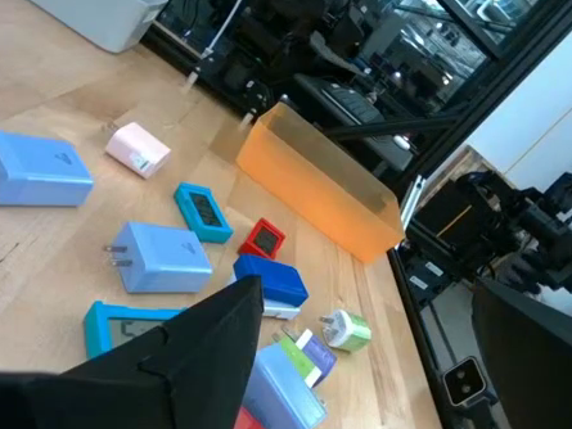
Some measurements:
> Depth to point (x=284, y=116), please. Measure in cm. No need to be exact. Reply in plain English.
The depth is 68 cm.
> Give me the direct distance from point (x=284, y=116) to point (x=26, y=54). Measure in cm. No need to be exact. Reply in plain English.
Close to 35 cm.
> Which has the lower depth value, point (x=50, y=406) or point (x=25, y=226)? Reply in plain English.
That's point (x=50, y=406).
> Which would the camera see as farther away: point (x=26, y=54) or point (x=310, y=70)? Reply in plain English.
Point (x=310, y=70), I'd say.
> how far point (x=50, y=406) from point (x=25, y=226)
Measure in cm. No need to be exact. Reply in plain English.
About 28 cm apart.
> Looking at this photo, what's the depth of point (x=210, y=416), in cm? No need to be exact. Reply in plain English.
Point (x=210, y=416) sits about 7 cm away.
> How far are point (x=561, y=419) and point (x=310, y=70) from each other, in cm? No need to be exact. Reply in plain English.
About 105 cm apart.
